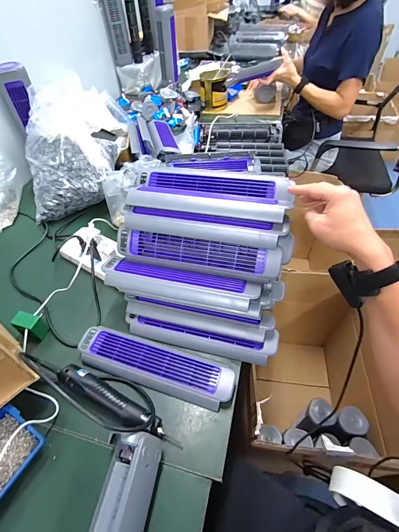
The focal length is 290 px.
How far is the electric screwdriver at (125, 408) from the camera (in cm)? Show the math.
Opposite edges: (62, 369), (181, 449)
True size parallel to the image plane: about 23.9 cm
Size in the image = sqrt((181 - 62)^2 + (449 - 369)^2) = 143 px
Distance = focal length * true size / size in the image = 290 * 23.9 / 143 = 48.5 cm
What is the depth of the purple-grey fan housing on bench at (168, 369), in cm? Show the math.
Opposite edges: (78, 345), (235, 390)
True size parallel to the image plane: about 30.7 cm
Size in the image = sqrt((235 - 78)^2 + (390 - 345)^2) = 163 px
Distance = focal length * true size / size in the image = 290 * 30.7 / 163 = 54.6 cm
